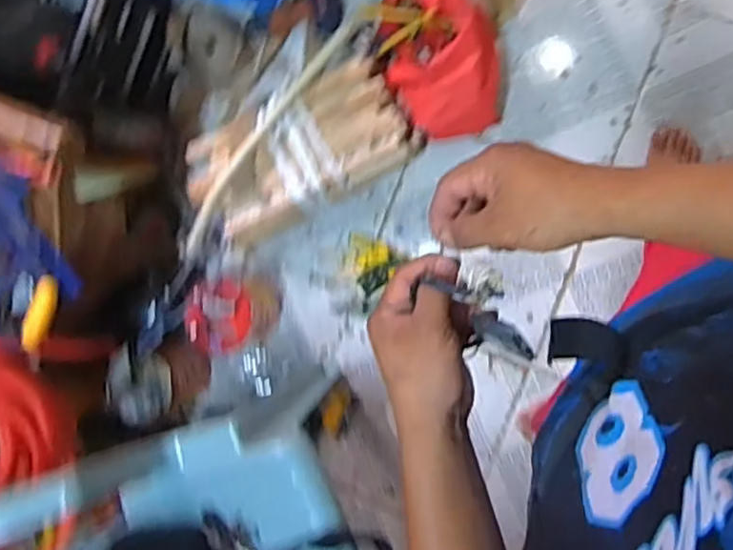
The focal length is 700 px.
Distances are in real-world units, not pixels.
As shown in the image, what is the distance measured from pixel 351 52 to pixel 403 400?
1.09m

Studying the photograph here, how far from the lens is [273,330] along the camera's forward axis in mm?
1559

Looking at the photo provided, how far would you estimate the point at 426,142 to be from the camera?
1.43 metres

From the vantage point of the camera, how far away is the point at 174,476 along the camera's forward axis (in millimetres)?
1181

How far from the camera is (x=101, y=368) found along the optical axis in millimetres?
1427

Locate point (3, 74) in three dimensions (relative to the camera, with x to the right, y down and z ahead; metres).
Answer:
(-0.644, -0.362, 1.275)

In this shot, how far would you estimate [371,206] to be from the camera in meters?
1.51

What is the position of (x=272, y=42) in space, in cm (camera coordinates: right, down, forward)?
(-20.8, -52.5, 154.6)

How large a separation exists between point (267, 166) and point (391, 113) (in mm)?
269

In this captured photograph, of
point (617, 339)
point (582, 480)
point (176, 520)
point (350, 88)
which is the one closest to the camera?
point (582, 480)

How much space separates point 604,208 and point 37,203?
0.98m

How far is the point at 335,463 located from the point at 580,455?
1.17m

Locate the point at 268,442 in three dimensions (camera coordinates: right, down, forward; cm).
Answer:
(-15.7, 27.2, 119.0)

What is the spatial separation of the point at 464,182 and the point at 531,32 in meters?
1.05

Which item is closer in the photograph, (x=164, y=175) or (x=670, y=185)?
(x=670, y=185)

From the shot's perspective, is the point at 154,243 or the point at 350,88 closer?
the point at 350,88

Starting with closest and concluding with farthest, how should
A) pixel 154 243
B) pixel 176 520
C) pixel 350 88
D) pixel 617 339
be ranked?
pixel 617 339
pixel 176 520
pixel 350 88
pixel 154 243

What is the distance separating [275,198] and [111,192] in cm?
31.9

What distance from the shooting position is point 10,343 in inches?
46.07

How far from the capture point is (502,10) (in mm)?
1391

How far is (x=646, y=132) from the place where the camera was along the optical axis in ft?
4.46

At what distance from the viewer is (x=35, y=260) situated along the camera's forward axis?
3.906 ft
